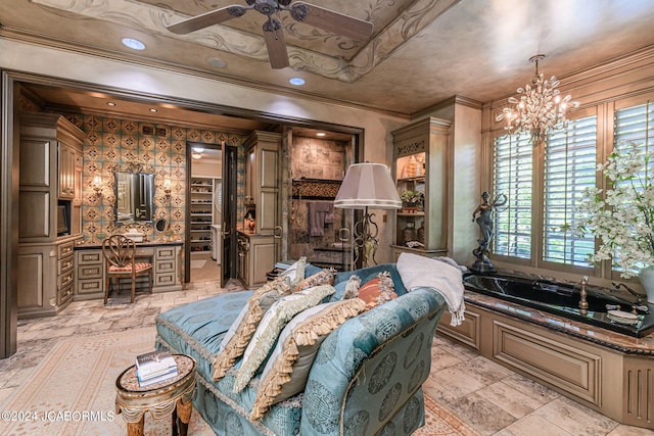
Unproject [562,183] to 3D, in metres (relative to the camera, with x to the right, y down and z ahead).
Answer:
(2.61, -0.39, 3.20)

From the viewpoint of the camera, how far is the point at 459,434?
68.3 inches

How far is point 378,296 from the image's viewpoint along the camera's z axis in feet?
5.32

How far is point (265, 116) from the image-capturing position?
11.8ft

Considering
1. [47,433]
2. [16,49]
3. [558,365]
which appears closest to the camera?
[47,433]

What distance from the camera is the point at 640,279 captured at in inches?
96.7

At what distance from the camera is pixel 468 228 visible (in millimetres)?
3980

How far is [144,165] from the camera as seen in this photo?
5039 millimetres

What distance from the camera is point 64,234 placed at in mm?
4098

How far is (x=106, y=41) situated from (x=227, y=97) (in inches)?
45.2

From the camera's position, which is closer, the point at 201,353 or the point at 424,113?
the point at 201,353

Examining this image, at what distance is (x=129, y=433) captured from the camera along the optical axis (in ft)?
4.36

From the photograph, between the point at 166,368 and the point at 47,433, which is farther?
the point at 47,433

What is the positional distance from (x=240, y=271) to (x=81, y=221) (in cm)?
265

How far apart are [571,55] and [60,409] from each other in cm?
511

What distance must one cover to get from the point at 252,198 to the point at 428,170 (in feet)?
10.0

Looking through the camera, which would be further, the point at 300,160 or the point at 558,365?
the point at 300,160

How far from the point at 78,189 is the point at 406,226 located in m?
5.11

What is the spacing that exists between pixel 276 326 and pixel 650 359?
2.34 metres

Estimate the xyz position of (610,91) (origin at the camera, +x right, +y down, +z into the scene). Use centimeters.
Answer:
(285, -127, 290)

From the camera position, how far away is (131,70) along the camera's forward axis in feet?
9.67

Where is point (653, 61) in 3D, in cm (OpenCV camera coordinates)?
(296, -142, 262)

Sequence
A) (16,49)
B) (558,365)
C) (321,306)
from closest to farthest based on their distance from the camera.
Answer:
(321,306), (558,365), (16,49)
